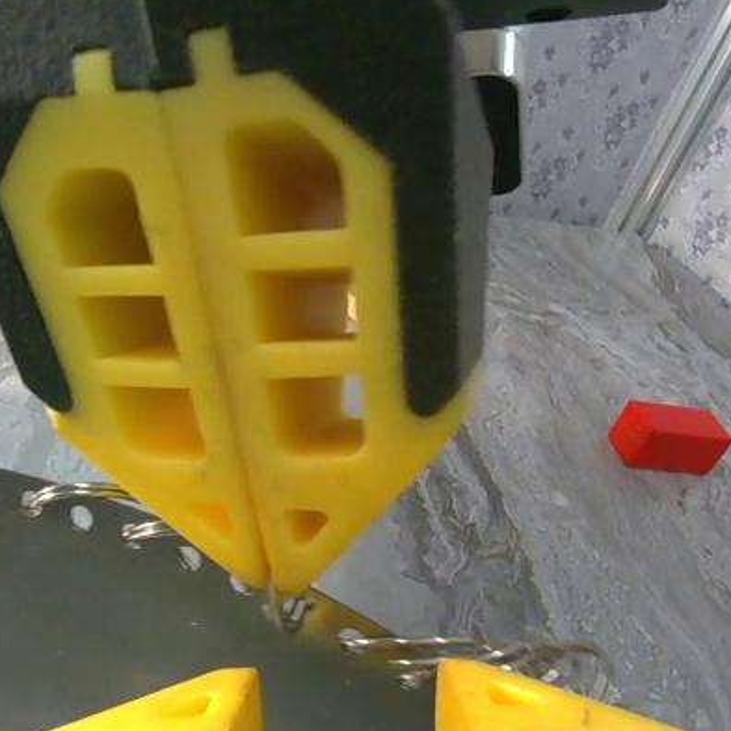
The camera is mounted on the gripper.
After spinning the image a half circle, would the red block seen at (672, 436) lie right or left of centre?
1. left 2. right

1. left

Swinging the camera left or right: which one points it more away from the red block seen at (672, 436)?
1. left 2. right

1. left

